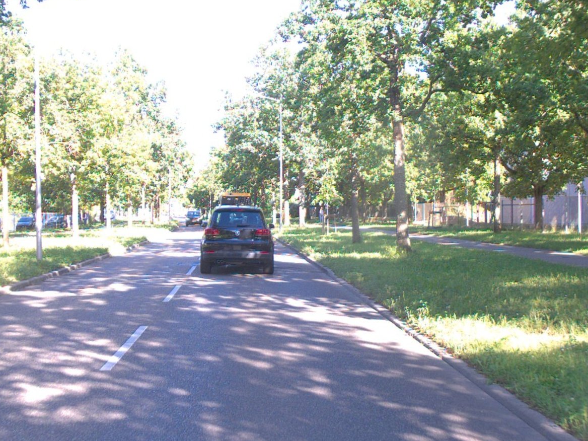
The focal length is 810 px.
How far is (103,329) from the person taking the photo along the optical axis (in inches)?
419

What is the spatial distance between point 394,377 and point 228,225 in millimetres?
11800

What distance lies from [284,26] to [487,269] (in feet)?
28.8

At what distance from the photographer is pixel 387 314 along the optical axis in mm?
12434

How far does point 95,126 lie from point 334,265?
18815 millimetres

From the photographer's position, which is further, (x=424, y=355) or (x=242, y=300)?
(x=242, y=300)

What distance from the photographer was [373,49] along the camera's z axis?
24.2 m

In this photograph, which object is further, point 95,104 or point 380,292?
point 95,104

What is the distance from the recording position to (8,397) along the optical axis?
6.75m

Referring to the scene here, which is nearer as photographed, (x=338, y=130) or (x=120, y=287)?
(x=120, y=287)

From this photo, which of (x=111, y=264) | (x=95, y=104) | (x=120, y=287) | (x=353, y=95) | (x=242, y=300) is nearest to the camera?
(x=242, y=300)

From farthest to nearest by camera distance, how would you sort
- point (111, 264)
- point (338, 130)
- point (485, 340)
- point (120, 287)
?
point (338, 130)
point (111, 264)
point (120, 287)
point (485, 340)

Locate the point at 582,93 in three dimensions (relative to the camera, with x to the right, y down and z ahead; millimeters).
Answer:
(9325, -3907, 26433)

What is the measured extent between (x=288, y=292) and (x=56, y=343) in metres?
6.61

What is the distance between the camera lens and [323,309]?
13.0 m

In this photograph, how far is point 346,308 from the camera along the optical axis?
43.0 ft

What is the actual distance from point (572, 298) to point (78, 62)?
97.3ft

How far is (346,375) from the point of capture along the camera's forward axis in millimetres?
7845

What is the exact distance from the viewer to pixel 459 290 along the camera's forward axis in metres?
14.4

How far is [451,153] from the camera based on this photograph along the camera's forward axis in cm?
4327

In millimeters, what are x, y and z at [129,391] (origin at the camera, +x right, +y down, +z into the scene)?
(-1404, 1391, 6923)

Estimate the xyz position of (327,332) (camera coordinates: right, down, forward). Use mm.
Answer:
(434, 1371, 10520)

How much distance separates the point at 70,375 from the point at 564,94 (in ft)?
74.5
